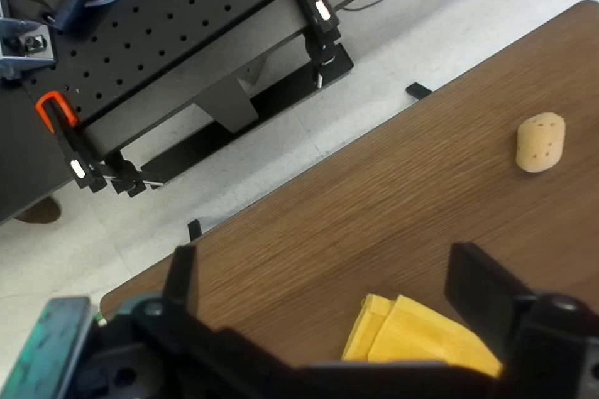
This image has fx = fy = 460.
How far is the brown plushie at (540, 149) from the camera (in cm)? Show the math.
Physical size: about 5.8 cm
Edge pixels: (539, 172), (542, 112)
Size in the image = sqrt((542 - 539)^2 + (172 - 112)^2) = 60 px
Depth = focal length * physical size / size in the image = 460 * 5.8 / 60 = 44.5 cm
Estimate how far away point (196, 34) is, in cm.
45.1
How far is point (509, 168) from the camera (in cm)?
48.2
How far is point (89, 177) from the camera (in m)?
0.440
